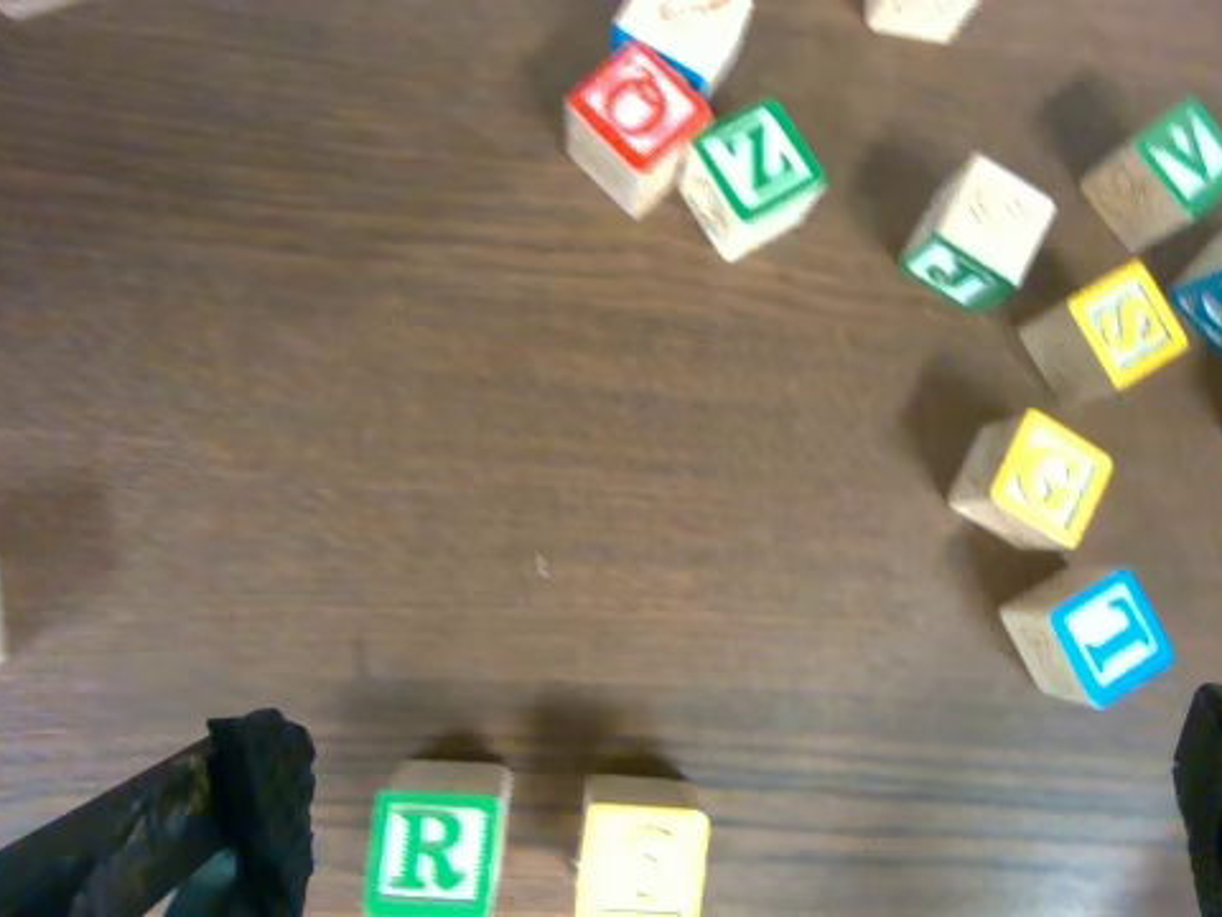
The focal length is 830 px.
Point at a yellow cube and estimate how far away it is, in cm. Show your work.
Pixel: (642, 859)
Edges: (579, 845), (709, 845)
Size in the image = 709 - 579 = 130 px
True size ≈ 3.3 cm
Distance from the camera = focal length * true size / size in the image = 830 * 3.3 / 130 = 21.1 cm
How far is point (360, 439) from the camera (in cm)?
24.1
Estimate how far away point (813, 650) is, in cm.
25.4
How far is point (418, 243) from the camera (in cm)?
25.0
